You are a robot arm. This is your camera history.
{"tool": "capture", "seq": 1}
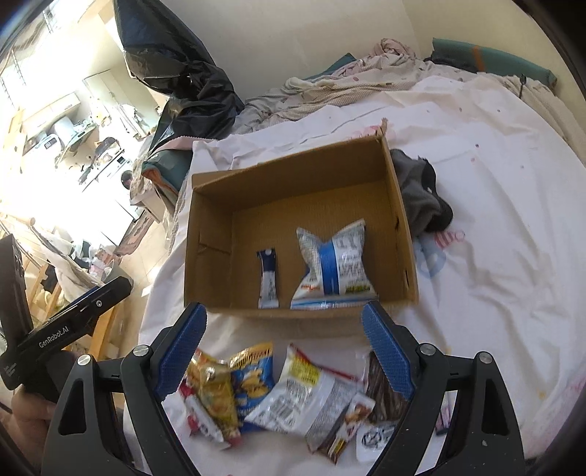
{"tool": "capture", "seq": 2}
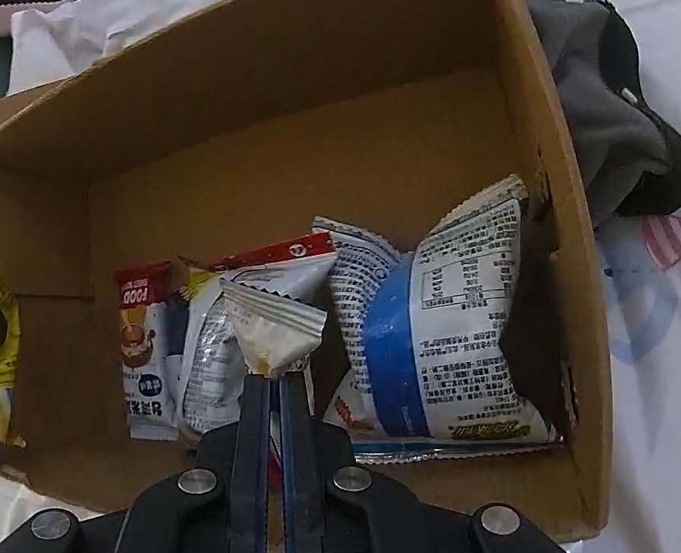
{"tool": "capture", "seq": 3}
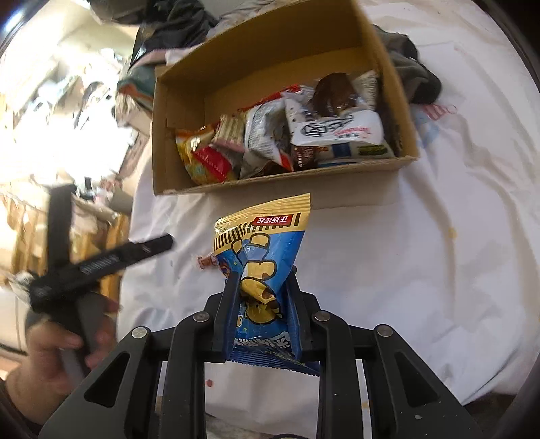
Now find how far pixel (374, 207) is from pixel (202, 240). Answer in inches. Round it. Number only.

9

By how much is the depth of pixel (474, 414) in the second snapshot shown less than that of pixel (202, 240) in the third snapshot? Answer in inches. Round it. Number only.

5

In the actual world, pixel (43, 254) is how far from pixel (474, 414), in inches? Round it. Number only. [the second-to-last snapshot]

10

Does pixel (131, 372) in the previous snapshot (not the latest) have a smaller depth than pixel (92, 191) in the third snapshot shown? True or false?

True

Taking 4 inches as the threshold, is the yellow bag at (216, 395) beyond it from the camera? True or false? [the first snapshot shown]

True

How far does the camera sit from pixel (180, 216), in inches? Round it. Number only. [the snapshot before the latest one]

10

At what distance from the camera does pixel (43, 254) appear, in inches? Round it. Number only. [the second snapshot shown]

10

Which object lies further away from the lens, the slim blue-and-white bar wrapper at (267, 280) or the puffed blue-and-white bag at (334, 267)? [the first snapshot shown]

slim blue-and-white bar wrapper

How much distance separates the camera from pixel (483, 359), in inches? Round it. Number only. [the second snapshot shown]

6

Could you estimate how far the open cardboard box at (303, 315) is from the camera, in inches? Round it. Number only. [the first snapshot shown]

9

